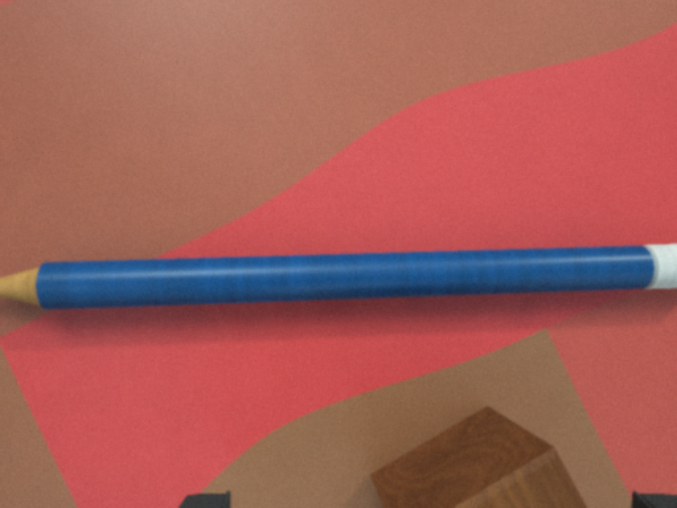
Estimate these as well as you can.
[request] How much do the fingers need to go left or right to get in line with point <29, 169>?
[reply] Left: 0.075 metres.
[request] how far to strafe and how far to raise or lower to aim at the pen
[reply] Left: 0.015 metres; up: 0.036 metres.
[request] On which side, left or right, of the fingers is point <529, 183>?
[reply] Right.
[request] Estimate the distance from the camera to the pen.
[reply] 0.104 metres.
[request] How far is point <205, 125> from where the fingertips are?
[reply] 0.082 metres.
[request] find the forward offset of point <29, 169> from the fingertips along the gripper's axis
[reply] 0.025 metres.
